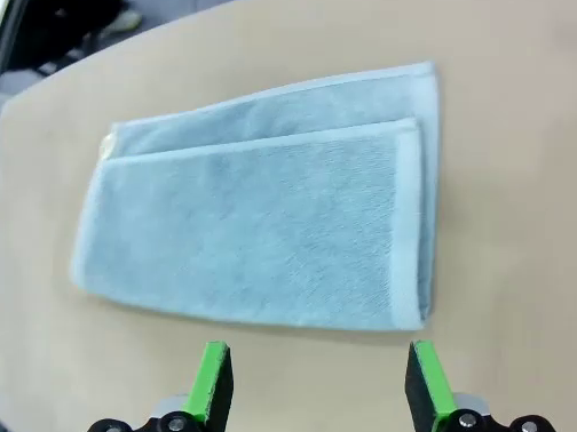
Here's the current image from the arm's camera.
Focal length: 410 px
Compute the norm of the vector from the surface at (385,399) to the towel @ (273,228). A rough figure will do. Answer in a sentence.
The Euclidean distance from the surface at (385,399) to the towel @ (273,228) measures 152 millimetres.
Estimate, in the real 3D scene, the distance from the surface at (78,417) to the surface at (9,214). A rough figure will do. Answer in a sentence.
The surface at (9,214) lies at a distance from the surface at (78,417) of about 332 millimetres.
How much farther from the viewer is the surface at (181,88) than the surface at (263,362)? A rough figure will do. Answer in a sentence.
The distance from the camera to the surface at (181,88) exceeds that to the surface at (263,362) by 67 millimetres.
